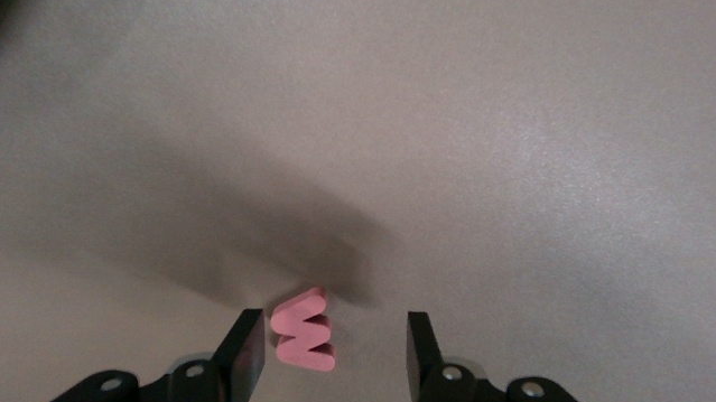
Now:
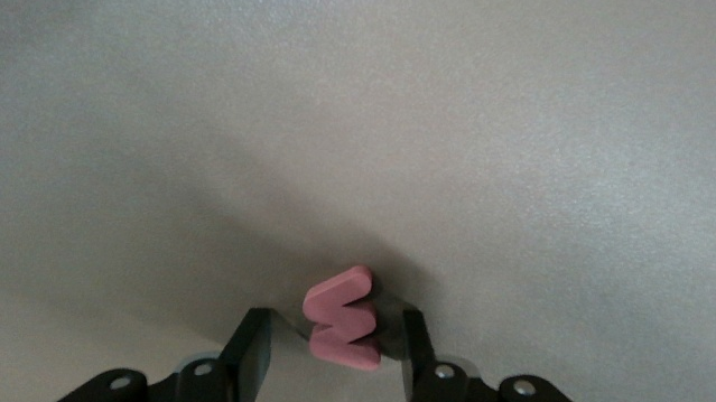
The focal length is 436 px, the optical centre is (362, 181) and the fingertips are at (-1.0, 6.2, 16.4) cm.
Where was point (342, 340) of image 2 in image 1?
[303, 348]
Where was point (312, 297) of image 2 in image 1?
[278, 313]
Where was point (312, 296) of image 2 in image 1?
[278, 312]
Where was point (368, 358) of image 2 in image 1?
[324, 362]
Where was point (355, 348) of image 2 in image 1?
[314, 354]
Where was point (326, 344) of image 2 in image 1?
[289, 351]
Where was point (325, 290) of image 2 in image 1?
[289, 307]
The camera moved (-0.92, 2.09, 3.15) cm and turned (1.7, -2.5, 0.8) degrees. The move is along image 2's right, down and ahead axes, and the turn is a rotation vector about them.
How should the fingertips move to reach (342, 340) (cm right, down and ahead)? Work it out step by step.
Match in image 1: (303, 348)
Lens distortion: small
With the camera's turn undone = (303, 348) rotated by (-1.7, 2.5, -0.8) degrees = (324, 363)
Parallax in y = 363 - 340 = 23 px
Pixels from centre = 363 - 181 = 182 px
Depth = (focal length * move down - pixels from centre * move ahead) / parallax = (436 * 2.09 - 182 * 3.15) / 23 = (911.24 - 573.3) / 23 = 337.94 / 23 = 14.7 cm
Right of the camera = (x - centre x) * depth / focal length = (342 - 362) * 14.7 / 436 = -0.7 cm
Down from the camera = (y - centre y) * depth / focal length = (340 - 181) * 14.7 / 436 = 5.4 cm
Offset = (right, down, depth) - fingertips = (-0.7, 5.4, 14.7) - (-1.0, 6.2, 16.4) = (0.3, -0.8, -1.7) cm
Between the fingers? yes
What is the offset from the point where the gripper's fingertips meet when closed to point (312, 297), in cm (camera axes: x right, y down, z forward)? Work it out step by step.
Match in image 1: (278, 313)
Lens distortion: small
With the camera's turn undone = (278, 313) rotated by (-1.7, 2.5, -0.8) degrees = (299, 327)
Parallax in y = 327 - 297 = 30 px
Pixels from centre = 327 - 181 = 146 px
Depth = (focal length * move down - pixels from centre * move ahead) / parallax = (436 * 2.09 - 146 * 3.15) / 30 = (911.24 - 459.9) / 30 = 451.34 / 30 = 15.0 cm
Right of the camera = (x - centre x) * depth / focal length = (312 - 362) * 15.0 / 436 = -1.7 cm
Down from the camera = (y - centre y) * depth / focal length = (297 - 181) * 15.0 / 436 = 4.0 cm
Offset = (right, down, depth) - fingertips = (-1.7, 4.0, 15.0) - (-1.0, 6.2, 16.4) = (-0.7, -2.2, -1.4) cm
Between the fingers? no
